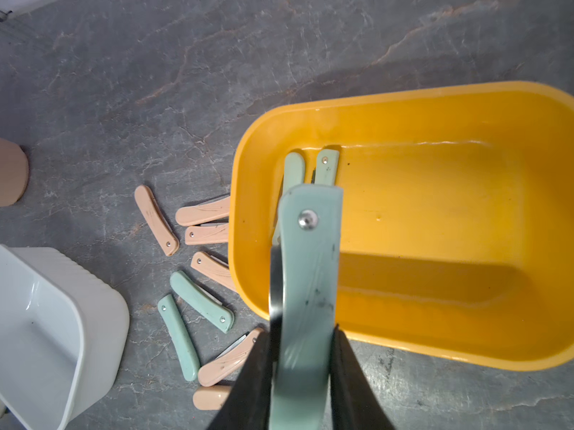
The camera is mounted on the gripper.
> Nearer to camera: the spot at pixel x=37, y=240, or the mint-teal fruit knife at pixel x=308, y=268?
the mint-teal fruit knife at pixel x=308, y=268
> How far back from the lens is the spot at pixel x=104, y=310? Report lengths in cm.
30.5cm
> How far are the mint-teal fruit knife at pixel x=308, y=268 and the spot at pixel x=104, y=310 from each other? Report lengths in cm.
33.4cm
